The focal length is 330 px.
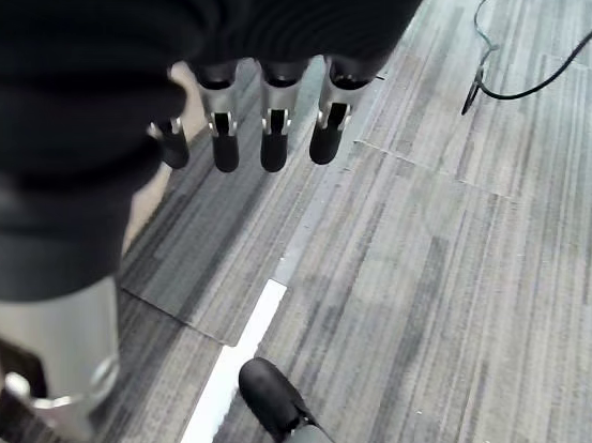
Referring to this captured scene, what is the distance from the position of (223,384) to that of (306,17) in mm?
564

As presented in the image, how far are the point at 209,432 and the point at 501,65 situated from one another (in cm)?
100.0

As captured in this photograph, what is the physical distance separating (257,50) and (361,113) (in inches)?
29.51

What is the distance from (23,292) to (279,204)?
60.2 cm

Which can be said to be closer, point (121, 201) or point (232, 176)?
point (121, 201)

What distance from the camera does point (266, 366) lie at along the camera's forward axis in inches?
20.76

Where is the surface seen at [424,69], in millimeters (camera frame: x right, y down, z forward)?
(301, -360, 843)

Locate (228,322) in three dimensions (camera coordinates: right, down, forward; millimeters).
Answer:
(-118, 177, 569)

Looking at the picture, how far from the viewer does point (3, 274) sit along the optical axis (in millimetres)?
69

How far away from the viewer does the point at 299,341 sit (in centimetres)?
56.5

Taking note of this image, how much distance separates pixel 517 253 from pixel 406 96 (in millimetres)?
406

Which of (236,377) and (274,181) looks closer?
(236,377)

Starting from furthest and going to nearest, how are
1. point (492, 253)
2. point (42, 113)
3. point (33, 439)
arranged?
point (492, 253) → point (33, 439) → point (42, 113)

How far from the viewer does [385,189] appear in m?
0.702

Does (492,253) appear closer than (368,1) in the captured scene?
No

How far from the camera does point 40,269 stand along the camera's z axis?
0.067 m

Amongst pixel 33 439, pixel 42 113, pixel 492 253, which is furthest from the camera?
pixel 492 253

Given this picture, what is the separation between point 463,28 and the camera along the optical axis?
0.910 meters

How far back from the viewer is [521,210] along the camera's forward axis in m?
0.703

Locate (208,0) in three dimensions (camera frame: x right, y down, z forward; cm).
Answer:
(-1.5, -3.8, 5.9)

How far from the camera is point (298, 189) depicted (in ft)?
2.264

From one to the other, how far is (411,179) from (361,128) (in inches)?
6.17

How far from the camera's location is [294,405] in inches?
18.74
